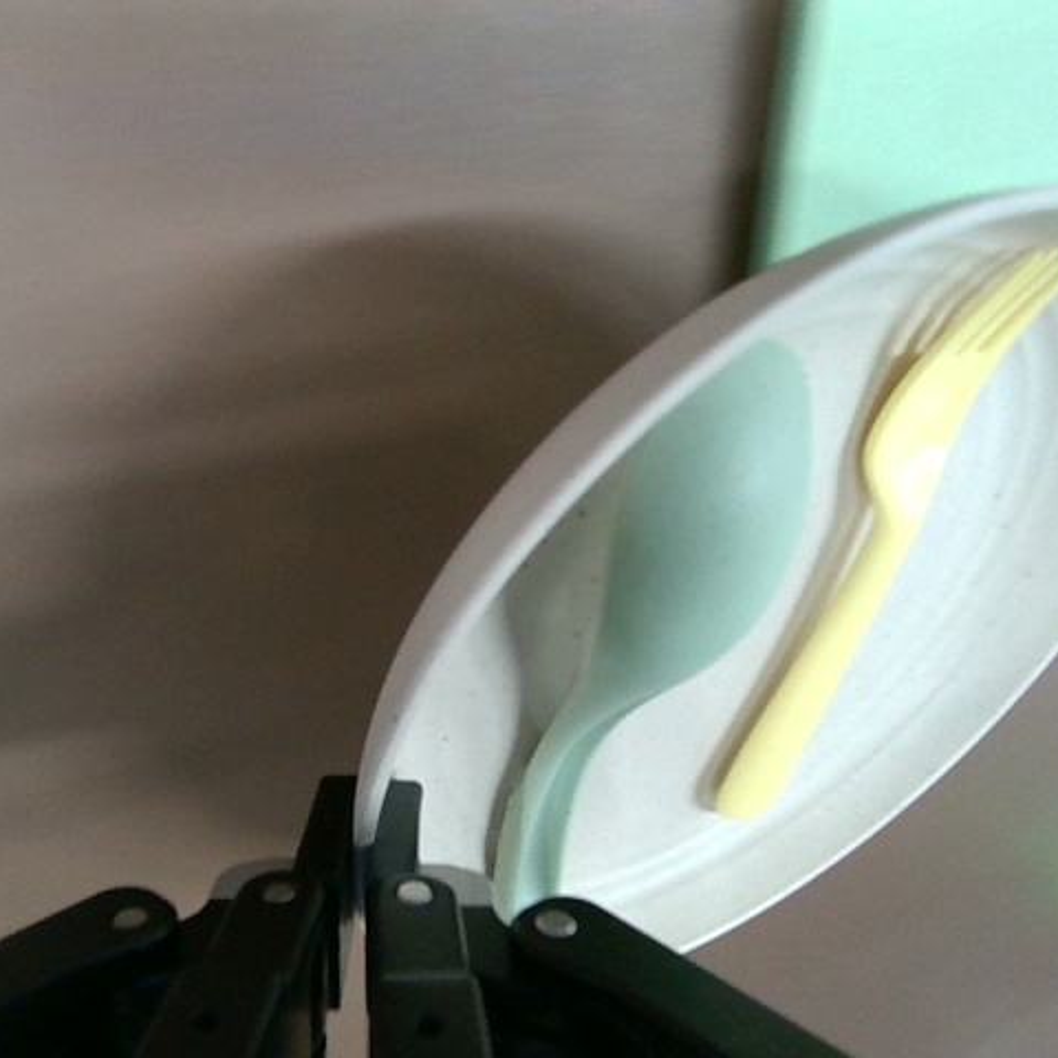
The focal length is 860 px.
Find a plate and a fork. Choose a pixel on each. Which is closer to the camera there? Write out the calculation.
Plate: at (1015, 556), depth ≈ 20.0 cm
Fork: at (922, 417), depth ≈ 16.4 cm
Comparison: 16.4 < 20.0
Answer: fork
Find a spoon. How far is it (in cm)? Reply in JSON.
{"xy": [710, 516], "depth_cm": 14.7}
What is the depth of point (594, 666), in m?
0.170
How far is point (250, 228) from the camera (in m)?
0.178
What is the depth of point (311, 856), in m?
0.131
